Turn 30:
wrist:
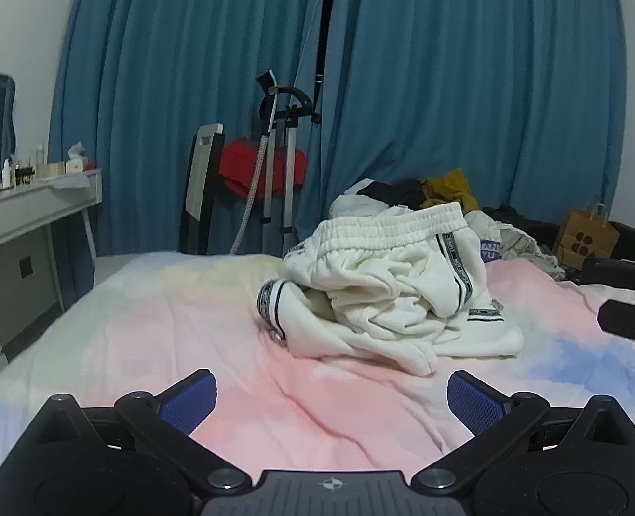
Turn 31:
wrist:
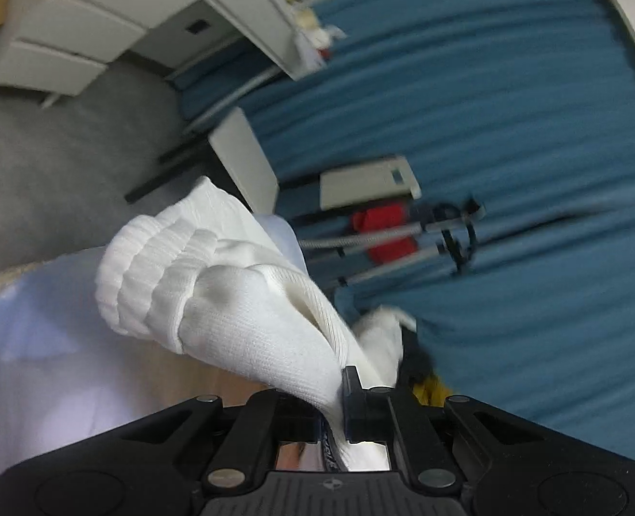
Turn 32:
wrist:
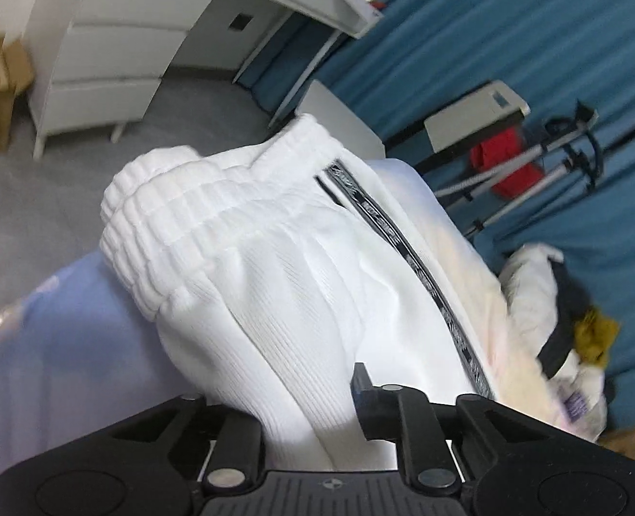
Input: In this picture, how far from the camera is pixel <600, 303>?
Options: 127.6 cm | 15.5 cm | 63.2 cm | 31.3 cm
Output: 127.6 cm
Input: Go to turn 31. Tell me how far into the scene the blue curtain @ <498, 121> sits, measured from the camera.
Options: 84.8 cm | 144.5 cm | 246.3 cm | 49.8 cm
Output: 144.5 cm
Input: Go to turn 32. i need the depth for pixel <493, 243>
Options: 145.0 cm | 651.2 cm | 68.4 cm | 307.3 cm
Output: 145.0 cm
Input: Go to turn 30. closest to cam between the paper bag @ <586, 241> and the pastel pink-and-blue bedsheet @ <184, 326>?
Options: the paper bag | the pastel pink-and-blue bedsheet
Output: the pastel pink-and-blue bedsheet
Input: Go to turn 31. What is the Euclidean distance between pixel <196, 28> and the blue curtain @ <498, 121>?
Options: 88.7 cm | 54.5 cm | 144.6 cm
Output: 144.6 cm
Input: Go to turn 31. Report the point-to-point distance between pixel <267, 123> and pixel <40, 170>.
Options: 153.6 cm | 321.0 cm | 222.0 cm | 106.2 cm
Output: 106.2 cm
